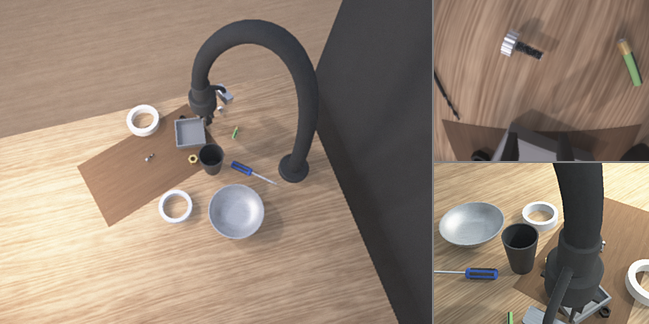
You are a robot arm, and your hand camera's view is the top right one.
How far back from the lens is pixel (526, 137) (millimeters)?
It's about 102 millimeters away.
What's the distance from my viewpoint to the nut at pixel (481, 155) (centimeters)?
Looks like 11.6 centimeters.
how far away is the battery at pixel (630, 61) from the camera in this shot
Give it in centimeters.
The battery at pixel (630, 61) sits about 9.2 centimeters away.
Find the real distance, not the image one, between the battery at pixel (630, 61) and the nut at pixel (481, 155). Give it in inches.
About 6.7 inches apart.
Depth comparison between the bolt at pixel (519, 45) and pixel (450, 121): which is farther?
Pixel (450, 121) sits farther back.
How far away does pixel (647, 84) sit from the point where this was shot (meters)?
The camera is 0.107 meters from pixel (647, 84).
